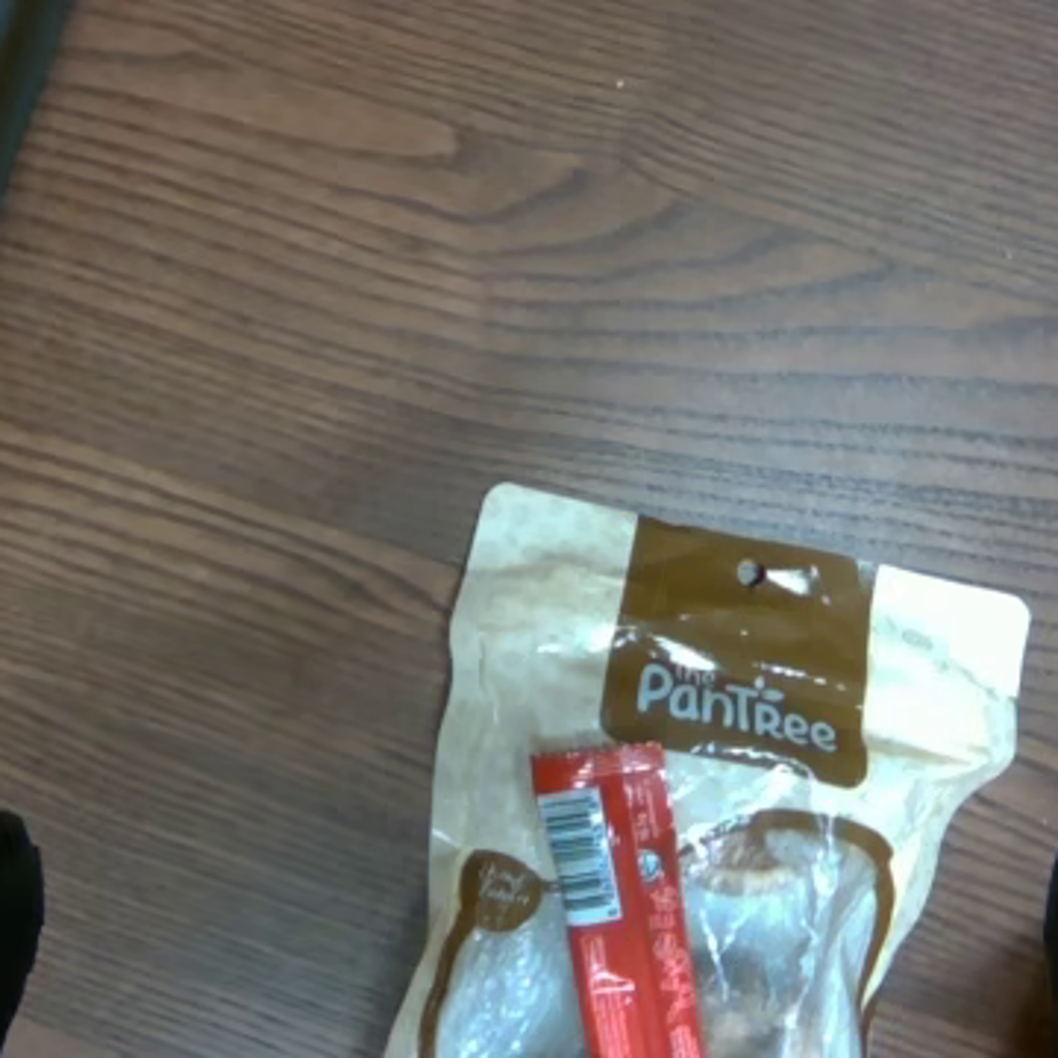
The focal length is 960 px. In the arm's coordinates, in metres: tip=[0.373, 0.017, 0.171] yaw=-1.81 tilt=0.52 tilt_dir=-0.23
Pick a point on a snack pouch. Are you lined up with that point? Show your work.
Snack pouch: at (809, 671)
Where the gripper would land: (529, 698)
Error right in the picture ≈ 0.075 m
Error up in the picture ≈ 0.007 m
Picture right, in the arm's axes = (cos(yaw), sin(yaw)) = (cos(-1.81), sin(-1.81)) = (-0.237, -0.972)
Picture up, in the arm's axes = (-sin(yaw), cos(yaw)) = (0.972, -0.237)
Move = error right × picture right + error up × picture up = 0.075 × (-0.237, -0.972) + 0.007 × (0.972, -0.237) = (-0.011, -0.075) m
Goal = tip + move = (0.373, 0.017) + (-0.011, -0.075) = (0.362, -0.058) m
Length of the move = √((-0.011)² + (-0.075)²) = 0.076 m
Lined up (within 0.02 m)? 0.076 ≥ 0.02, so no
